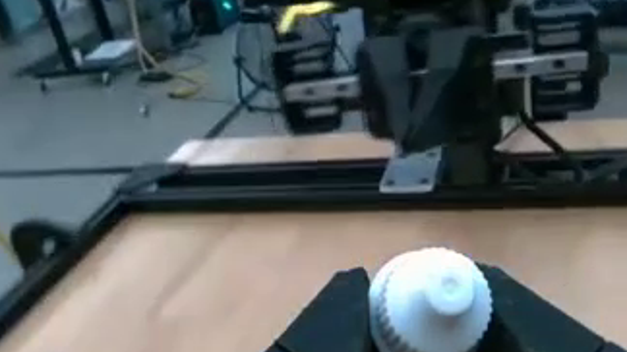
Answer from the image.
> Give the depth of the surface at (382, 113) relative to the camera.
35 centimetres
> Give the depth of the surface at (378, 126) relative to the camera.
36 centimetres
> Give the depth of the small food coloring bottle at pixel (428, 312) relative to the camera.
7 centimetres
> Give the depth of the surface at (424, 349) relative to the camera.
7 centimetres
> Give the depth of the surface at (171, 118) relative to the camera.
329 centimetres
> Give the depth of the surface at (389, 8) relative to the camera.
36 centimetres
